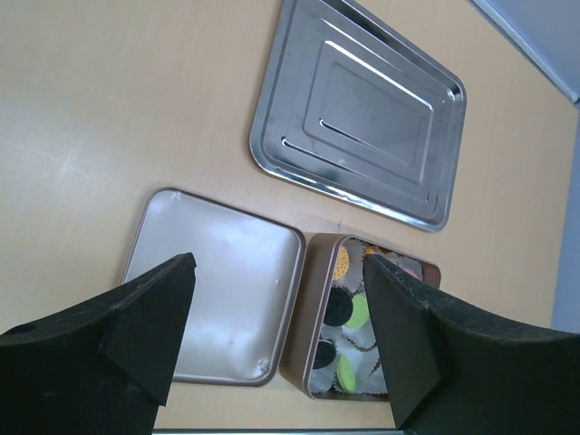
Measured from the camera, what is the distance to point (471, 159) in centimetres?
60.2

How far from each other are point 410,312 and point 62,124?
334 millimetres

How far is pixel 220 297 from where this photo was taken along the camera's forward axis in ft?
1.24

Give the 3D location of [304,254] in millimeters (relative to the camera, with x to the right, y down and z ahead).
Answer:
(14, 38, 425)

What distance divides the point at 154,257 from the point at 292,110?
22.9 centimetres

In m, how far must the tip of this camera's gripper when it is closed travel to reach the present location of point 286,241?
0.27

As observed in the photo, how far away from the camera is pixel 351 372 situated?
43.3cm

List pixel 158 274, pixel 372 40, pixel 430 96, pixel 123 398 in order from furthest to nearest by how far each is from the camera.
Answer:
1. pixel 430 96
2. pixel 372 40
3. pixel 158 274
4. pixel 123 398

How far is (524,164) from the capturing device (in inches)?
27.01

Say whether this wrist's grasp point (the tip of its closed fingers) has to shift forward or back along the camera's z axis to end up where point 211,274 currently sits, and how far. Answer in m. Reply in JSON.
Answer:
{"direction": "forward", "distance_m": 0.225}

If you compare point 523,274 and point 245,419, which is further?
point 523,274

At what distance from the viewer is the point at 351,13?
461mm

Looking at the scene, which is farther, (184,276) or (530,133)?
(530,133)

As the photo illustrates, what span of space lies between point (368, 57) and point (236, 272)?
0.34 metres

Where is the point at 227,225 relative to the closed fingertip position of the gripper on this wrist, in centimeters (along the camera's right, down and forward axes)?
(-6.5, -1.3, 23.3)

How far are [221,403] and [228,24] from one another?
16.18 inches

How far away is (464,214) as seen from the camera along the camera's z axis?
0.59 metres

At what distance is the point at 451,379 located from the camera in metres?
0.07

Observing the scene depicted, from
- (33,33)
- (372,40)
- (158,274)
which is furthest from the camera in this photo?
(372,40)

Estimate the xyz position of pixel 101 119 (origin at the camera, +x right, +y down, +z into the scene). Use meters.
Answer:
(-0.175, -0.095, 0.322)

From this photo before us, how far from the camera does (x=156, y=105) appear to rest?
346mm

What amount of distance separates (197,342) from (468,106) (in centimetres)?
56.0

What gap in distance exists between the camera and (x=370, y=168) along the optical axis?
1.590 ft

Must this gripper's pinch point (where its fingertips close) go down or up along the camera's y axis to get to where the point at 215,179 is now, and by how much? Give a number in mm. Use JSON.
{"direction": "up", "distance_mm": 62}

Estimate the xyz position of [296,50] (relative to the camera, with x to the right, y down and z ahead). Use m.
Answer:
(0.005, -0.208, 0.426)

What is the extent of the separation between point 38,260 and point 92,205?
0.207 feet
